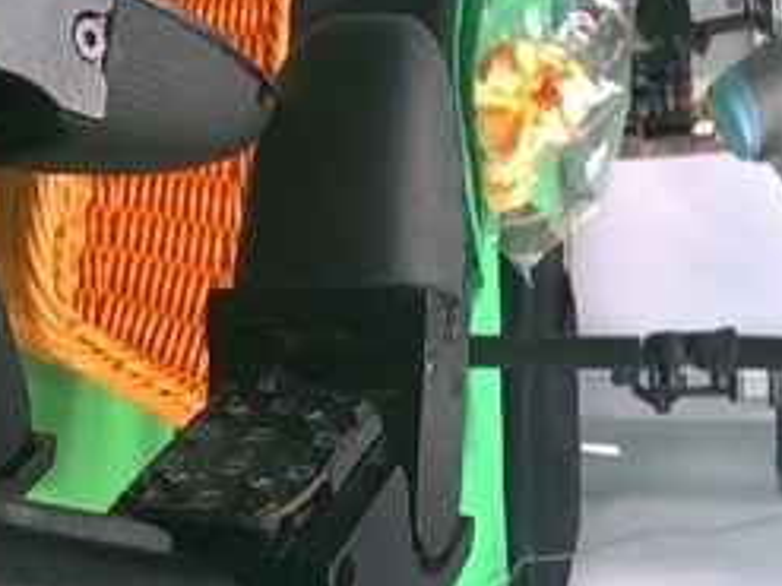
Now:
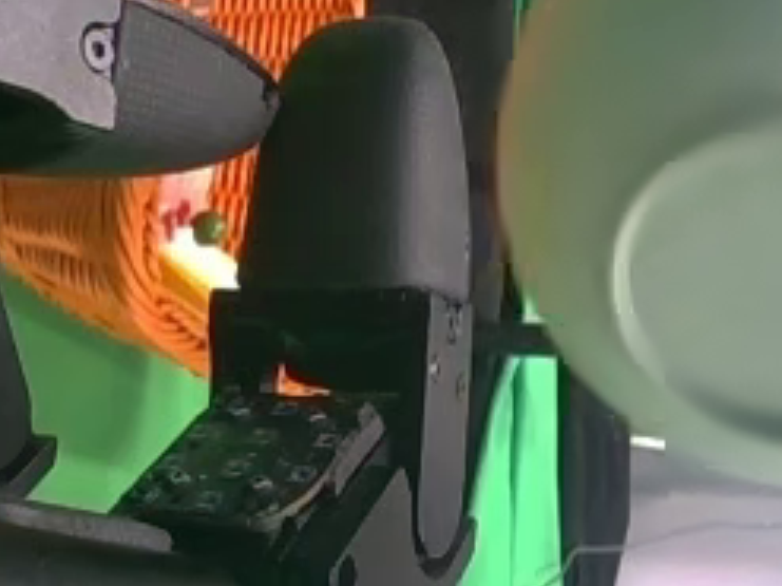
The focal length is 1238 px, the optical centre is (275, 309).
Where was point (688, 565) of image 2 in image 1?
[638, 570]
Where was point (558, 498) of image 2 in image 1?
[505, 507]
